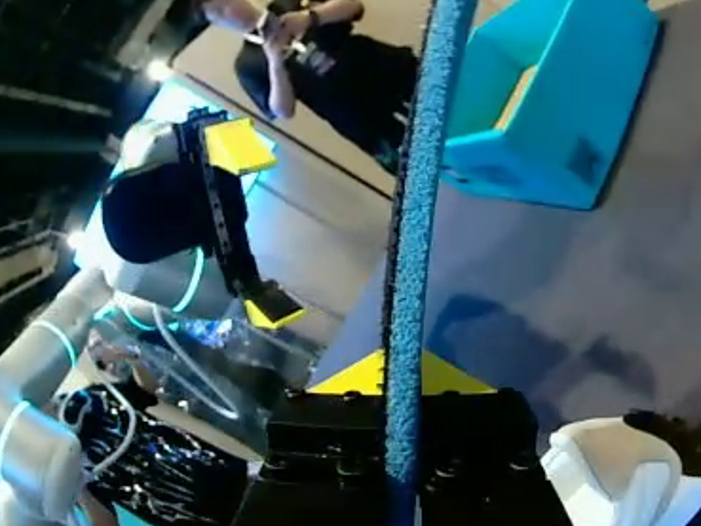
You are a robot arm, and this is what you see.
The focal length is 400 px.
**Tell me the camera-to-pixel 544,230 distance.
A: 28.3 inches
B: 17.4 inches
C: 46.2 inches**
B: 17.4 inches

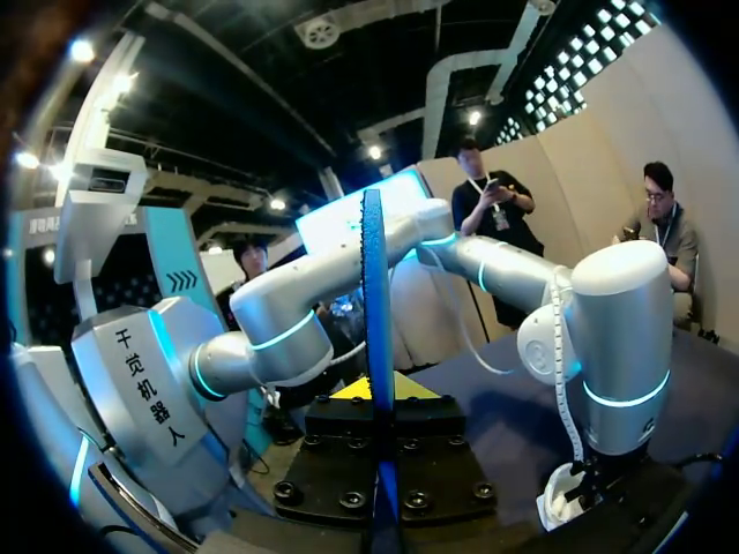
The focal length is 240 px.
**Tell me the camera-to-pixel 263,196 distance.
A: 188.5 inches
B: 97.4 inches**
A: 188.5 inches

